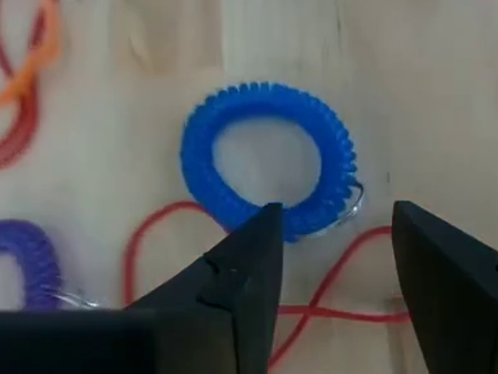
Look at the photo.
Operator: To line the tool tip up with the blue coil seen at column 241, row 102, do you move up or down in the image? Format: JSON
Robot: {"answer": "up"}
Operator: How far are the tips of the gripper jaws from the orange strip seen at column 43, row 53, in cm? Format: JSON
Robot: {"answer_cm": 12.8}
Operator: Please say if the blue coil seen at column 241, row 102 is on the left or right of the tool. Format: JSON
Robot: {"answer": "left"}
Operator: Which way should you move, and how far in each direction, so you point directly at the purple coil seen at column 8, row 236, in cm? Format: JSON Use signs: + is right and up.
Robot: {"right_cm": -10.3, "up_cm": -1.3}
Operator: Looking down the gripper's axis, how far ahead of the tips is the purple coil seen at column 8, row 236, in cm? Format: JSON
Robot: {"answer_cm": 1.6}
